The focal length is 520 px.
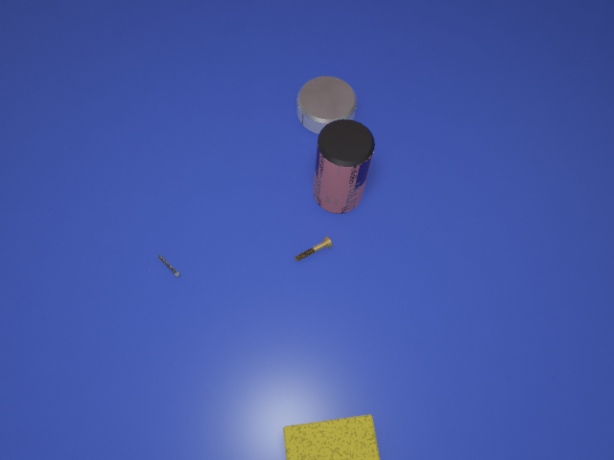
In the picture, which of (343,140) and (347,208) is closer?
(343,140)

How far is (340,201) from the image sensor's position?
653 mm

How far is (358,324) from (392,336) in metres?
0.043

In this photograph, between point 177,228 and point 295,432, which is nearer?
point 295,432

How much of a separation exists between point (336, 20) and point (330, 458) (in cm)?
65.6

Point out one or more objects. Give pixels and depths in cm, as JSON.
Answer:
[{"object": "bolt", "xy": [315, 249], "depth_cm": 65.1}, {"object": "can", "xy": [342, 165], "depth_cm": 57.9}]

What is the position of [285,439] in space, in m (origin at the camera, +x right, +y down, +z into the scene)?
(-0.022, 0.215, 0.531)

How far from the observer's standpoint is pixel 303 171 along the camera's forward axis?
0.714 metres

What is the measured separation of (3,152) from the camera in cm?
71.1

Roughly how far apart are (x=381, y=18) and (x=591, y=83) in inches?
13.51

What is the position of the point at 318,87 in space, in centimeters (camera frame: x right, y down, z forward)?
(1.7, -20.2, 73.5)

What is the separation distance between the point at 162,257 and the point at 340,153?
256mm

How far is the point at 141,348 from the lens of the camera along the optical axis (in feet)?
1.971

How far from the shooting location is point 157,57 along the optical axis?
0.796 meters

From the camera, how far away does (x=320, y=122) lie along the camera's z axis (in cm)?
71.2

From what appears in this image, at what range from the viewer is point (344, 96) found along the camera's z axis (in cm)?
72.9

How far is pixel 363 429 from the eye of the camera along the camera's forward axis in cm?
53.7

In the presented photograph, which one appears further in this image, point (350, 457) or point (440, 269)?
point (440, 269)
